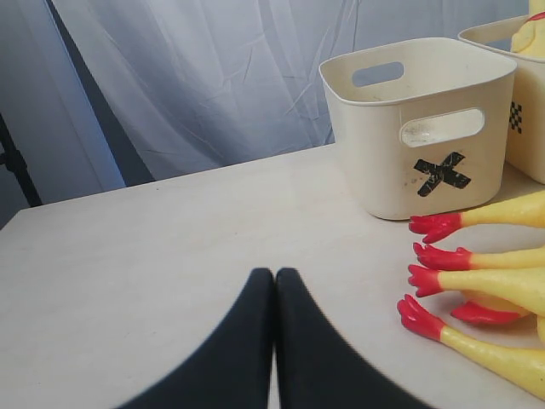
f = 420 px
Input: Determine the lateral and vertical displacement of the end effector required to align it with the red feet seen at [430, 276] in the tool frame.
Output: Aligning the claw with the red feet seen at [430, 276] in the gripper's own frame takes 11.6 cm right and 10.1 cm down.
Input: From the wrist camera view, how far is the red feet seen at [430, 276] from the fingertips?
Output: Distance from the claw tips to the red feet seen at [430, 276] is estimated at 22.9 cm.
